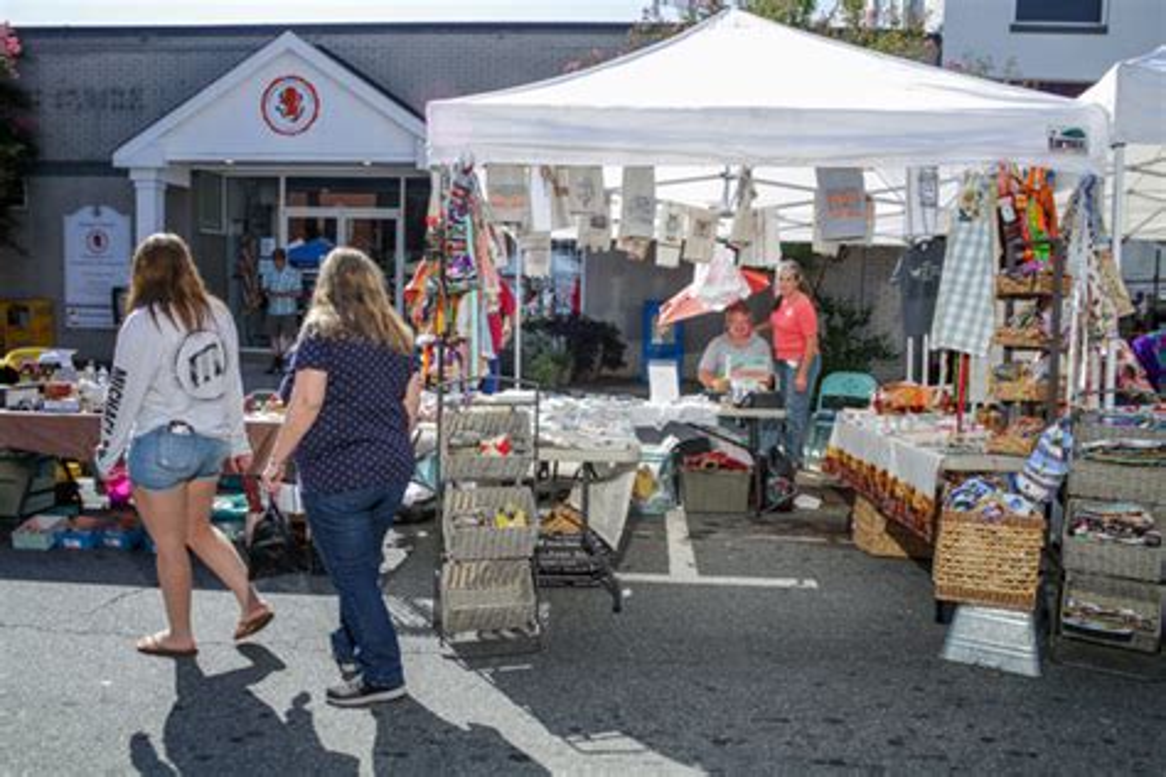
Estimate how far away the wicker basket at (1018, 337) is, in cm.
598.8
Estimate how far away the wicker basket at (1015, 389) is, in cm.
604.7
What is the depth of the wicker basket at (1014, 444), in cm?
595.7
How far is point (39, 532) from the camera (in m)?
7.012
